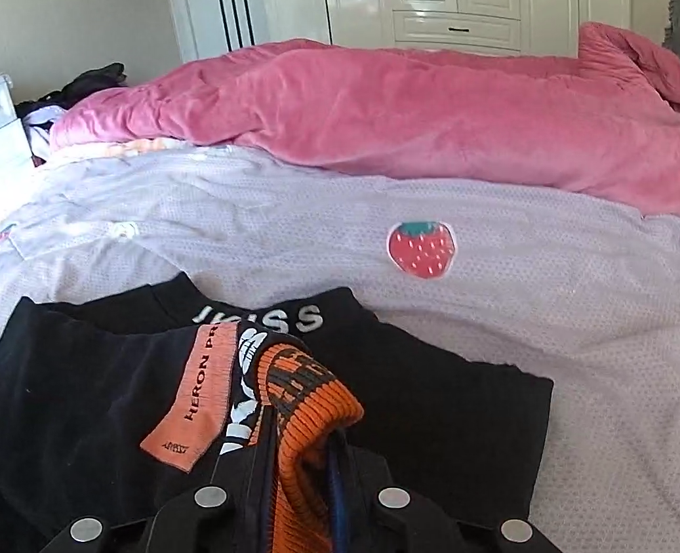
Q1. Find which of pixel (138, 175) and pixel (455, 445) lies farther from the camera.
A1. pixel (138, 175)

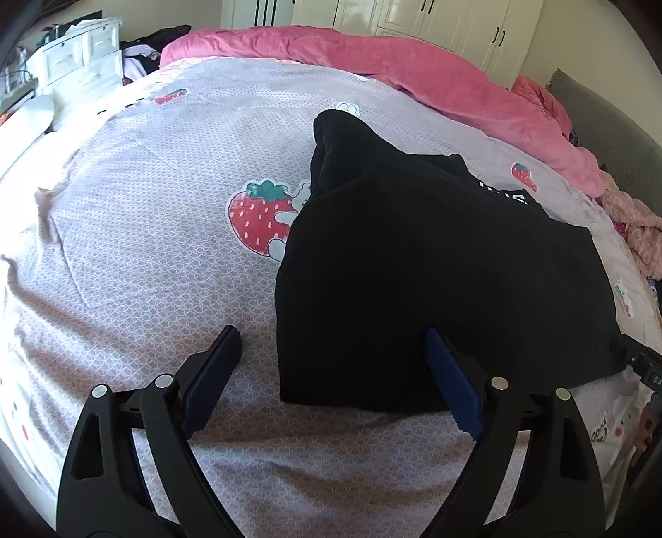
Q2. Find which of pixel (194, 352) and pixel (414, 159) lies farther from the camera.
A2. pixel (414, 159)

